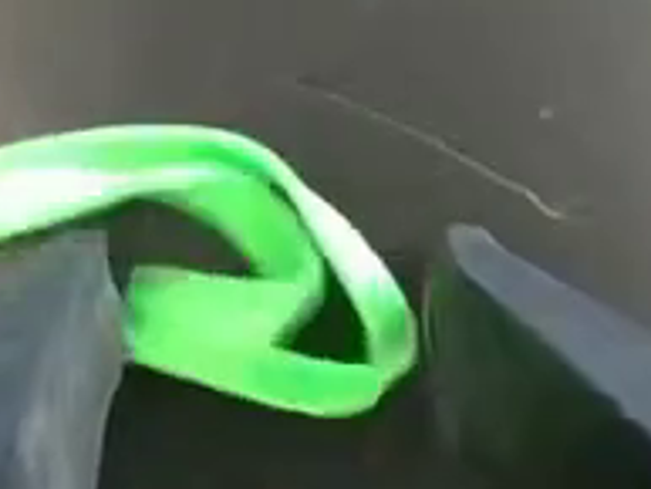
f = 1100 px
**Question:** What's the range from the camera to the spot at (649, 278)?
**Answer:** 132 millimetres.

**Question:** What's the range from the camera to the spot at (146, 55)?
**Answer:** 126 millimetres.

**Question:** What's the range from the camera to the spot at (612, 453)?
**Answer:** 75 millimetres.

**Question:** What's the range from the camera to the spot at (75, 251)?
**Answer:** 98 millimetres.

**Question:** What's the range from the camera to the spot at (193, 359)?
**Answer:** 114 millimetres.

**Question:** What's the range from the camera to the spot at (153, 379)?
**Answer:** 120 millimetres.

